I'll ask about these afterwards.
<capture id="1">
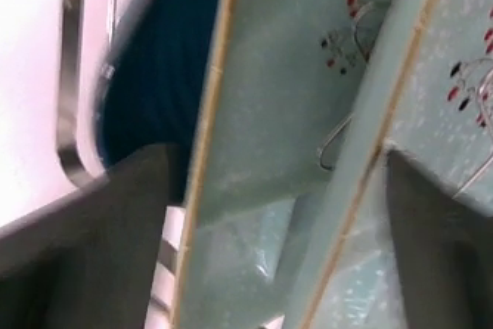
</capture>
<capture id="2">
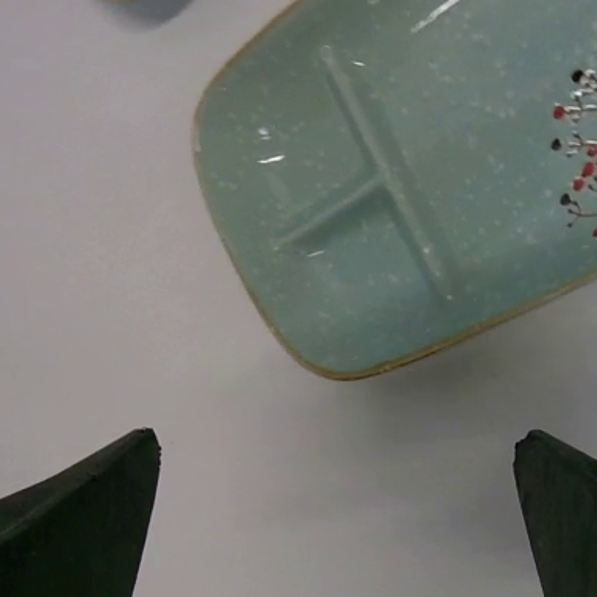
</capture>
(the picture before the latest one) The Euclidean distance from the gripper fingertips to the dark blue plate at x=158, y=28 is 9.1 centimeters.
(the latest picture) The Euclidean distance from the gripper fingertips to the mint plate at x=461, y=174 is 12.2 centimeters.
